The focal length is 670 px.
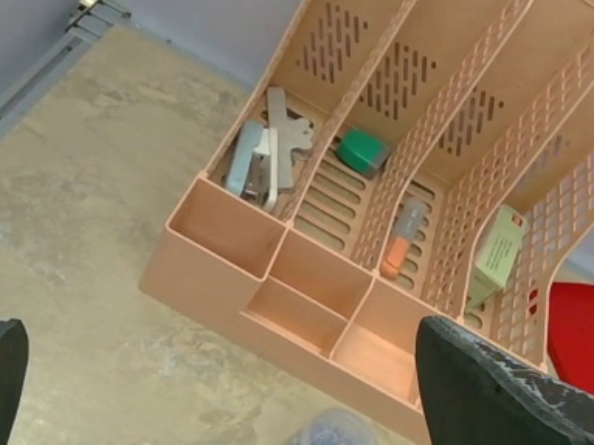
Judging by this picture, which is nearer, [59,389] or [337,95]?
[59,389]

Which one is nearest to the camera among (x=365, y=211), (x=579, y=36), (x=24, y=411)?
(x=24, y=411)

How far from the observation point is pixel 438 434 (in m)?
0.14

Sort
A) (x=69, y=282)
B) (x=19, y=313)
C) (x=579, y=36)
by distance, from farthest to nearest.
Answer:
(x=579, y=36) > (x=69, y=282) > (x=19, y=313)

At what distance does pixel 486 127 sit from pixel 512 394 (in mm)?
646

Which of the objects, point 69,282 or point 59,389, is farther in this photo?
point 69,282

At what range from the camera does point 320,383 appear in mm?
553

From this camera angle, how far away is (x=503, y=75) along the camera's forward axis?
66.6 cm

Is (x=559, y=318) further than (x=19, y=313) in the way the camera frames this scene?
Yes

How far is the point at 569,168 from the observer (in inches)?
27.27

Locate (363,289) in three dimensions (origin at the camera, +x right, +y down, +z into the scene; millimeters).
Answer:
(53, 54, 543)

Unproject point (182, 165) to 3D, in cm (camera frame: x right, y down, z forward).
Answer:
(-11.3, -5.6, 64.9)

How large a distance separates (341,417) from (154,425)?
13.7cm

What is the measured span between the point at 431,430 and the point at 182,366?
40.5cm

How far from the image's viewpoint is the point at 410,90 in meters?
0.71

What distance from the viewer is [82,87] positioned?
0.66 meters

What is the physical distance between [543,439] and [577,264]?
805mm

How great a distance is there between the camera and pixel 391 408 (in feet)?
1.80

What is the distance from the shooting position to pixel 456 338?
0.13 meters

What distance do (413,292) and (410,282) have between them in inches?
0.48

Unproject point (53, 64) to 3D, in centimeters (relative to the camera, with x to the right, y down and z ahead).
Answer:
(-25.9, -16.8, 69.1)

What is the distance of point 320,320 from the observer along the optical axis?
0.54 metres

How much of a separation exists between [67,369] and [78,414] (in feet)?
0.11
